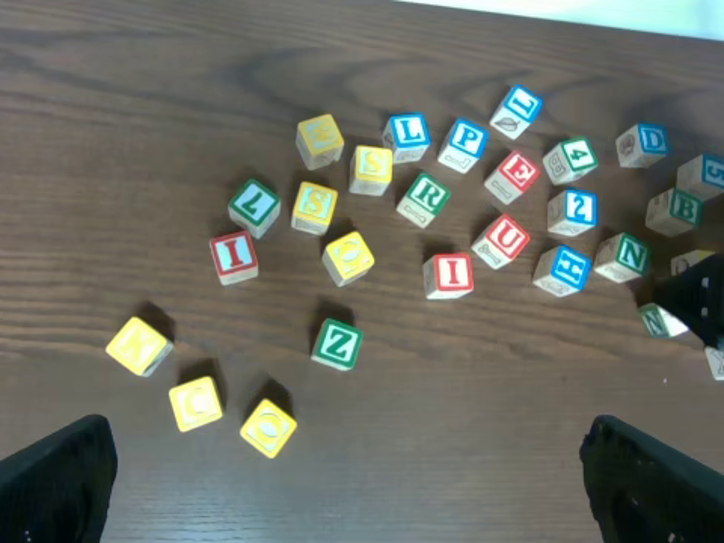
If a level laser beam moves downward across the image from its top, which of the block at (269, 429) or the blue-faced cube at (406, 138) does it cross first? Answer: The blue-faced cube.
After a quarter turn clockwise of the image, which of the block at (269, 429) or the blue-faced cube at (406, 138) lies closer to the right edge? Answer: The blue-faced cube.
Pushing the block at (269, 429) away from the blue-faced cube at (406, 138): left or right, camera view? Answer: Left.
With x increasing toward the image's left edge, which of the block at (269, 429) or the blue-faced cube at (406, 138) has the larger x? Answer: The block.
